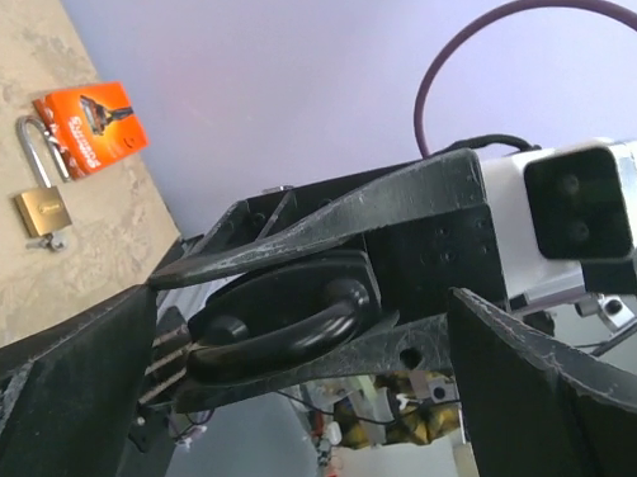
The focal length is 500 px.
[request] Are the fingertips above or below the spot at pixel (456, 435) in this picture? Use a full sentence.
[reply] In the picture, the fingertips are above the spot at pixel (456, 435).
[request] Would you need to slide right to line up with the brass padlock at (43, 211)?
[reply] No.
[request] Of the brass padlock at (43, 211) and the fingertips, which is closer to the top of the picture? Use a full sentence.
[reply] The brass padlock at (43, 211) is closer to the top edge than the fingertips.
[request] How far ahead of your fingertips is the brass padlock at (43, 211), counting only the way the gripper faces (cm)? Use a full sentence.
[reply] The approach depth from the fingertips to the brass padlock at (43, 211) is about 25.3 centimetres.
